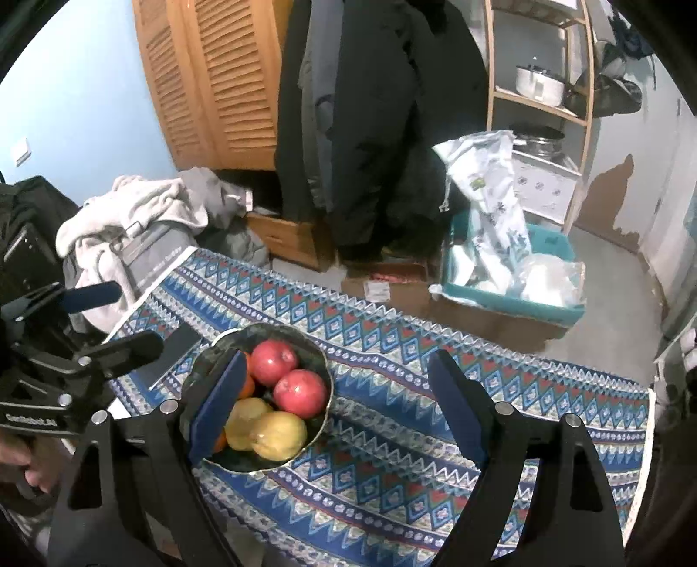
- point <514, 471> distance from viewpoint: 0.045 m
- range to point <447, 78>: 0.412 m
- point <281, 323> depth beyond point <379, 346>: 0.088 m
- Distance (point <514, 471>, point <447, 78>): 0.631 m
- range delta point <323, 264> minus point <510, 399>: 0.717 m
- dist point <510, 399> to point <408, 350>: 0.183 m
